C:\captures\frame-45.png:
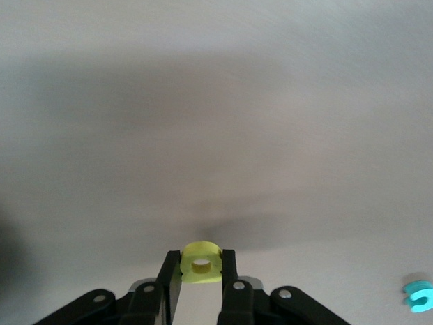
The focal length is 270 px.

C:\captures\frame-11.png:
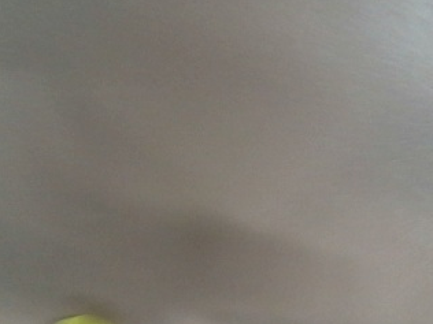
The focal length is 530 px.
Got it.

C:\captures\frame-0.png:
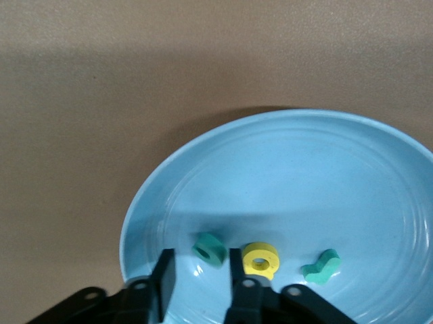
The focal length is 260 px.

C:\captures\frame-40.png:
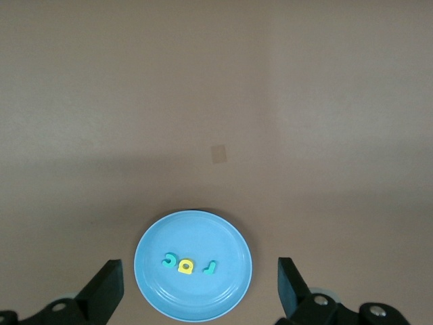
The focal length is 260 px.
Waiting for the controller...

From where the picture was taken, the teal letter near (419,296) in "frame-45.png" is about 197 mm away.
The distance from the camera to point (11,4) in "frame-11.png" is 159 mm.
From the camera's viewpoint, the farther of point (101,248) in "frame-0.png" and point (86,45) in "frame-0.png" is point (101,248) in "frame-0.png".
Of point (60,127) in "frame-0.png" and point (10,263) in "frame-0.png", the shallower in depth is point (60,127) in "frame-0.png".
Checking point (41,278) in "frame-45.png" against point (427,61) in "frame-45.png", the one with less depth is point (427,61) in "frame-45.png".
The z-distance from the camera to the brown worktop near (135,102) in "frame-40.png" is 433 mm.
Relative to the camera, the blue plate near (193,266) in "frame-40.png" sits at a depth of 453 mm.
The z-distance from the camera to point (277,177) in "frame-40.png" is 442 mm.
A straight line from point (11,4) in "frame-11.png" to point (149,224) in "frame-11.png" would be 82 mm long.
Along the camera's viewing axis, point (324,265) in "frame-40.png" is 458 mm out.
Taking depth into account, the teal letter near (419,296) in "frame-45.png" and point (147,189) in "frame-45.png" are 212 mm apart.
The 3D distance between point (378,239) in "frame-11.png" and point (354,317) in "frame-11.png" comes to 31 mm.
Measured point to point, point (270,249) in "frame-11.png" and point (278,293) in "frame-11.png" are 17 mm apart.
